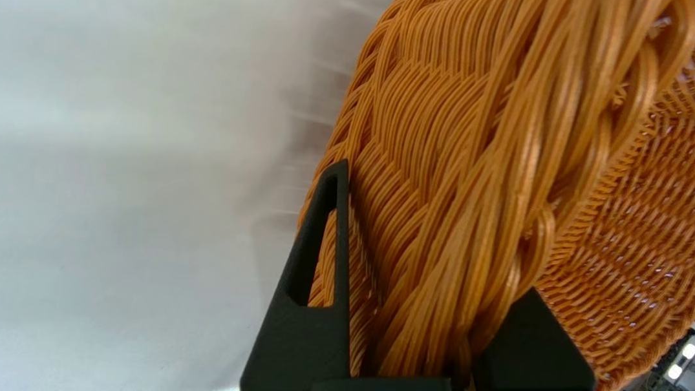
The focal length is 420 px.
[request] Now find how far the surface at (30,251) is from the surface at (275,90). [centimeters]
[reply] 9.3
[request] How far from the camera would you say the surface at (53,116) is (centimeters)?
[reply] 12.0
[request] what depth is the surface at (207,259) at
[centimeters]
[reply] 16.6
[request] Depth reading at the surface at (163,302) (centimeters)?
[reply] 16.4
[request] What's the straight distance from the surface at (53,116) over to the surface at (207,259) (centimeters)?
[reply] 7.2
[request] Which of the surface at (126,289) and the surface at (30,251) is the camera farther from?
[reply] surface at (126,289)
